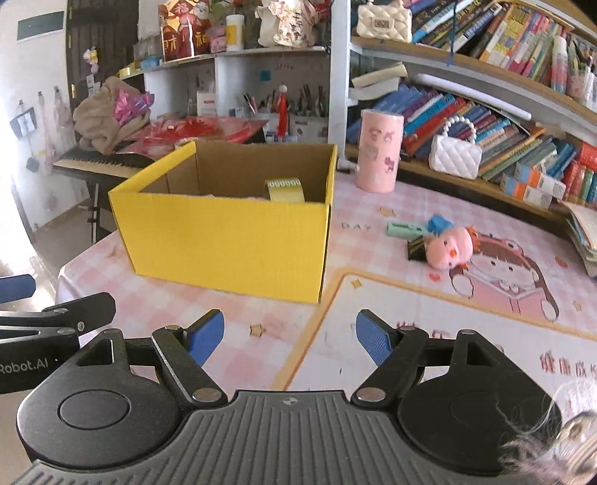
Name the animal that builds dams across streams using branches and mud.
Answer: Beavers build dams across streams with branches and mud.
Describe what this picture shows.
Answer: A black robotic gripper with blue pads reaches toward a desk with a pink checked cover, an open yellow box and small items on it, with shelves full of books and a keyboard behind.
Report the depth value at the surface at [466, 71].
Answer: It's about 485 mm away.
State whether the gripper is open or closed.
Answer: Open
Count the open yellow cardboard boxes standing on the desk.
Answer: One
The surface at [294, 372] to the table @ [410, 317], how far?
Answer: Looks like 142 mm.
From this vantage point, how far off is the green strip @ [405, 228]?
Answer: Depth: 401 mm.
